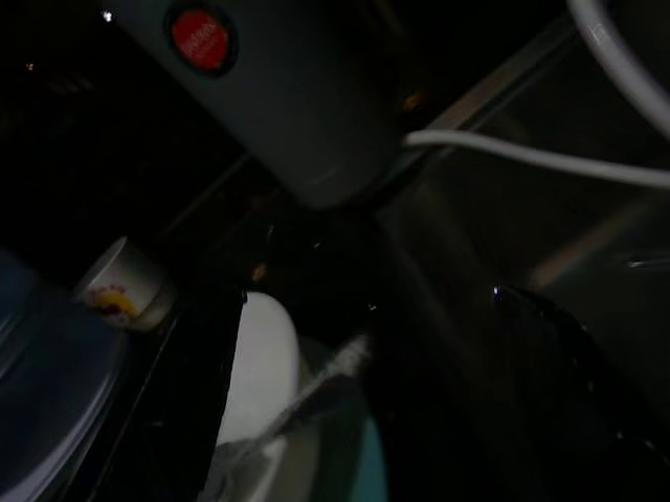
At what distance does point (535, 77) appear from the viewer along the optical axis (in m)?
0.336

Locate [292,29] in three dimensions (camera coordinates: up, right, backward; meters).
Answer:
(0.145, -0.029, -0.282)

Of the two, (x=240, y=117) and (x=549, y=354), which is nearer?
(x=549, y=354)

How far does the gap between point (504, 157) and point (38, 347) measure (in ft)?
1.368

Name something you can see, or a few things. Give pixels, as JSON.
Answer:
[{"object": "bowl", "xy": [262, 367]}]

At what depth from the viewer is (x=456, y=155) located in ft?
1.147

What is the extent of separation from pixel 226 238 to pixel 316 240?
16.4cm

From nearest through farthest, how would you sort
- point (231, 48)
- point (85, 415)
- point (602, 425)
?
point (602, 425) < point (231, 48) < point (85, 415)

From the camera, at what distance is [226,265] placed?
419mm

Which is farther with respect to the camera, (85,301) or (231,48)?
(85,301)

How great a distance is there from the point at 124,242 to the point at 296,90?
0.808 ft

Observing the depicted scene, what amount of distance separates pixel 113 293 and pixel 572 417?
1.360 ft

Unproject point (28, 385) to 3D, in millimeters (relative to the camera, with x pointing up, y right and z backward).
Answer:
(-112, -250, -343)

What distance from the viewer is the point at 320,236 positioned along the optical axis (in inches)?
13.28

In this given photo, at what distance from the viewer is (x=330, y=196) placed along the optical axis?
0.342m

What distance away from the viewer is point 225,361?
3.42 inches

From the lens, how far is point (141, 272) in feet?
1.363

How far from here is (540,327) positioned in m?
0.085
